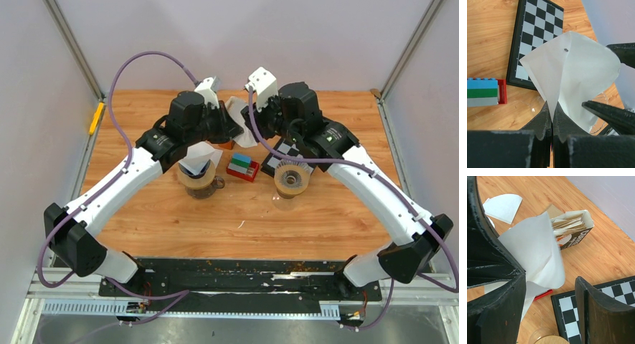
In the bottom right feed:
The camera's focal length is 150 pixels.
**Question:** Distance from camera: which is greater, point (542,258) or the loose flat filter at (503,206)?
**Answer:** the loose flat filter at (503,206)

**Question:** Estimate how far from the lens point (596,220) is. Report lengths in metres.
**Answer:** 0.589m

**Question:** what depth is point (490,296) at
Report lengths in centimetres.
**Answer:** 9.0cm

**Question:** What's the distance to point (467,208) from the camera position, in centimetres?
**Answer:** 10.1cm

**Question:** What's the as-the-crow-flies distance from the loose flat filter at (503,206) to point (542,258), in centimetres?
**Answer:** 44.4cm

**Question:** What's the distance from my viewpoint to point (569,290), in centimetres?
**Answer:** 48.9cm

